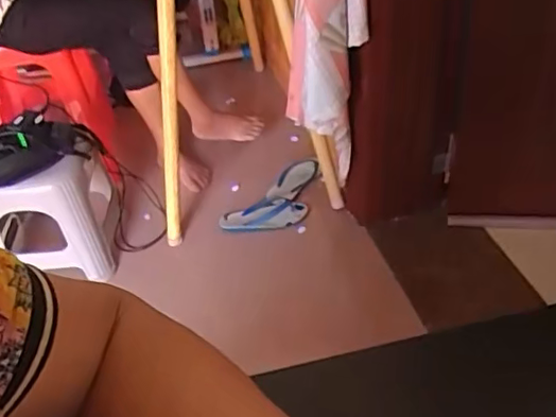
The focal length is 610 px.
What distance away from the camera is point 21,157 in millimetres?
1395

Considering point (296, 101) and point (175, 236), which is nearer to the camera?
point (296, 101)

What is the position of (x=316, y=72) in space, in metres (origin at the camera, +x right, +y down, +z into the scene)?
(0.080, -0.280, 1.265)

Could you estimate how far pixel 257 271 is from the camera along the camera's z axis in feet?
5.487

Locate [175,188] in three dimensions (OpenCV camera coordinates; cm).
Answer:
(-27.0, -5.3, 160.7)

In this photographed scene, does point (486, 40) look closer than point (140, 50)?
Yes

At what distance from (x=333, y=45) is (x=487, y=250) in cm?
69.4

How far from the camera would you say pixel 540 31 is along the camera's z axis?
132.0 centimetres

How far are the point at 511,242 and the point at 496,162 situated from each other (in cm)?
22.4

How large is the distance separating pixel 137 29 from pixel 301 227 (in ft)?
2.192

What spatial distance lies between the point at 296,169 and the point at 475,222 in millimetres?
530

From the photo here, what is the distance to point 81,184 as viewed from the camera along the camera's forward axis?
1424 millimetres

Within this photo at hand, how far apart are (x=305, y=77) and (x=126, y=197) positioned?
0.663 meters

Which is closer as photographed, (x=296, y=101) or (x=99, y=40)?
(x=296, y=101)

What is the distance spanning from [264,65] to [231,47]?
15.1 centimetres

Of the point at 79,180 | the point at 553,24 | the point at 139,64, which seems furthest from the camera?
the point at 139,64

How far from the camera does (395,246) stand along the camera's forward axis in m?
1.658

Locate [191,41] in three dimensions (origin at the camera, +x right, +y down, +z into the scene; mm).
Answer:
(-381, -733, 2693)

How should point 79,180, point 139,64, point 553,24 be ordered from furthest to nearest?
point 139,64
point 79,180
point 553,24

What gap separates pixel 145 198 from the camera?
174.0 centimetres

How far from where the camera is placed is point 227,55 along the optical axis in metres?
2.408

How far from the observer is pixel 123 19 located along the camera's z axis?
1.551 metres

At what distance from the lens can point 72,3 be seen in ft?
5.111
